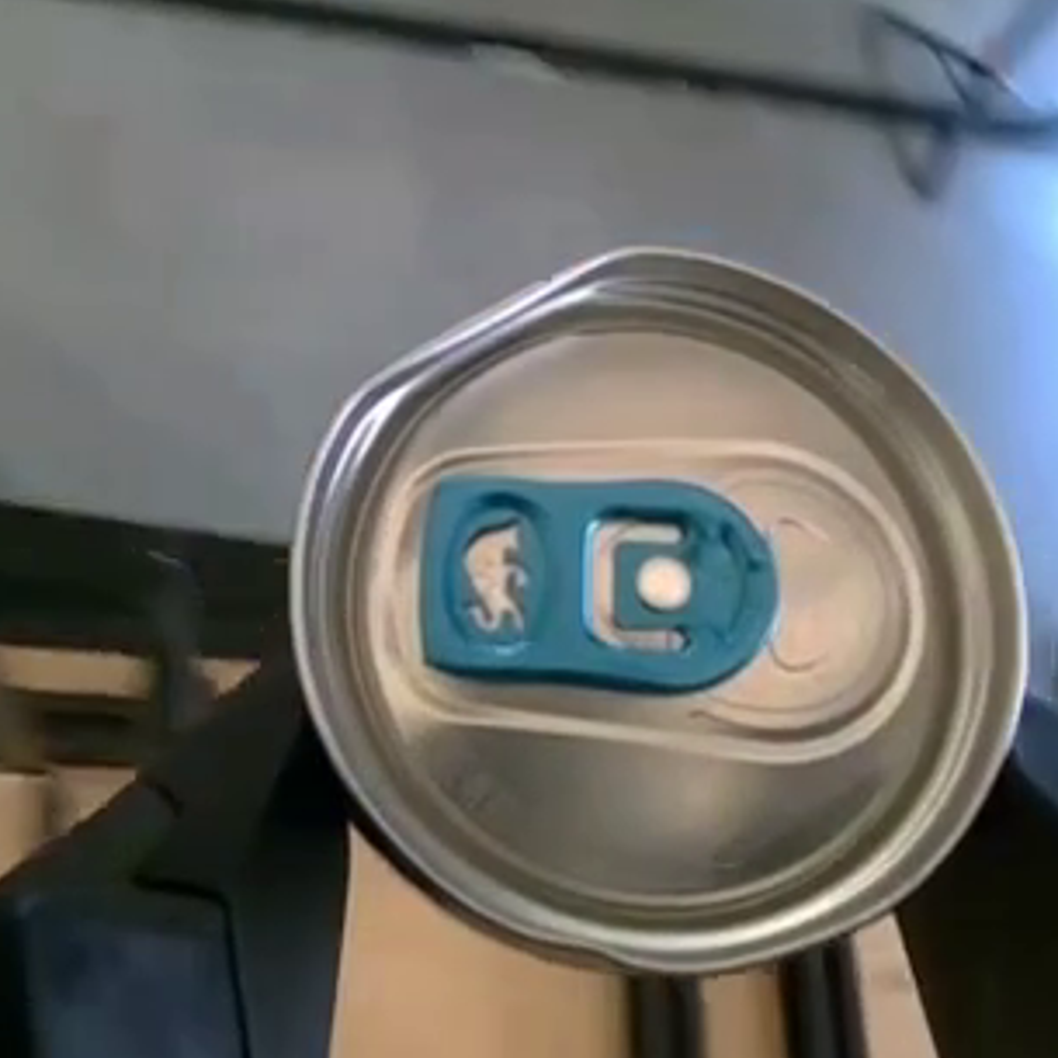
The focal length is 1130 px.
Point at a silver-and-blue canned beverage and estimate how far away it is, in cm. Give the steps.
Pixel: (660, 622)
Opposite edges: (503, 306), (819, 939)
Apparent span = √((819 − 503)² + (939 − 306)²) = 707 px
Physical span ≈ 5.3 cm
Depth = focal length × physical span / apparent span = 1130 × 5.3 / 707 = 8.5 cm
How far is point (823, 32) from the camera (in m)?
1.957
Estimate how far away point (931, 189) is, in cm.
187.1
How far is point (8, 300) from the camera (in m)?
1.319
